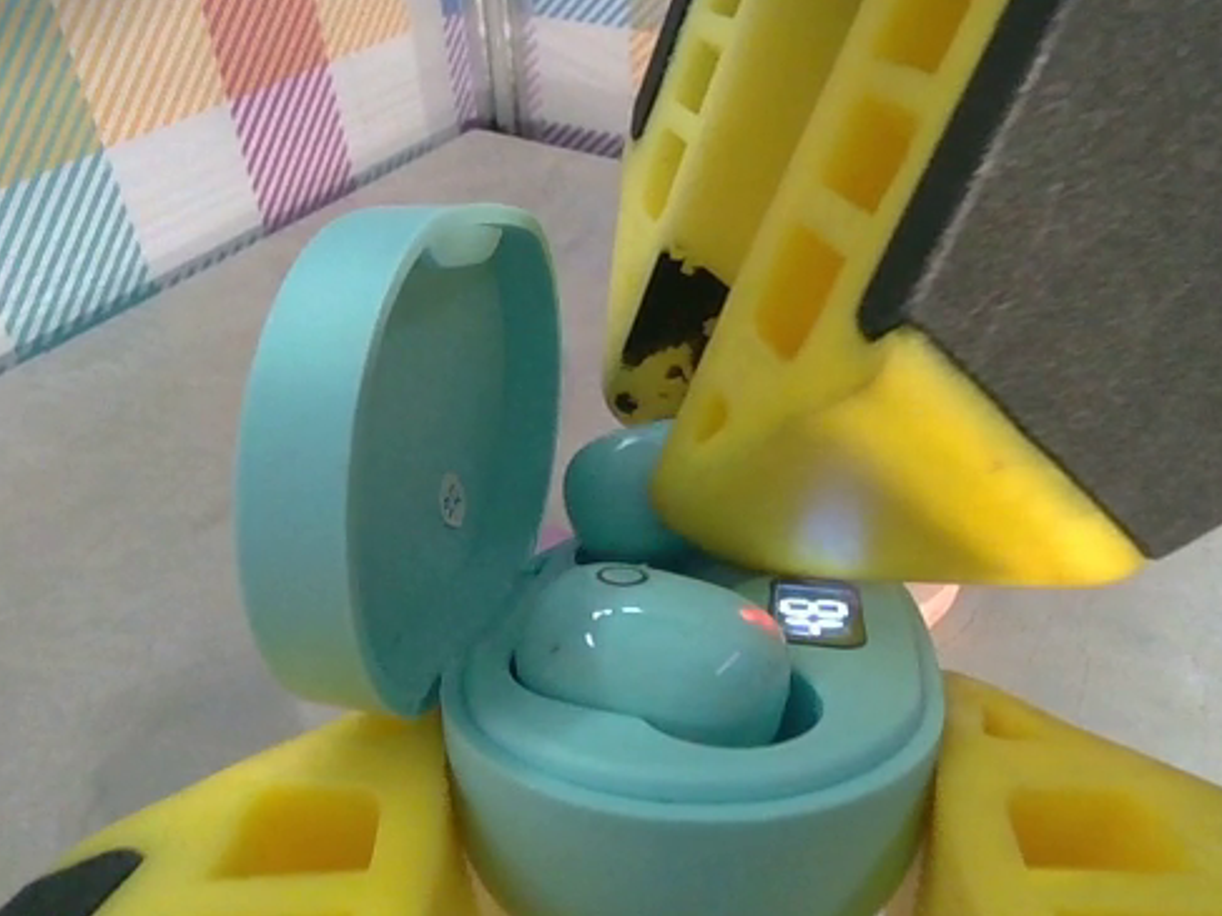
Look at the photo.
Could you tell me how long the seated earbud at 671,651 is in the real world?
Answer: 2.0 cm
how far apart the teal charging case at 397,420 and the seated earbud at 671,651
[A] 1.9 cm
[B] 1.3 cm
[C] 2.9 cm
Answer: [C] 2.9 cm
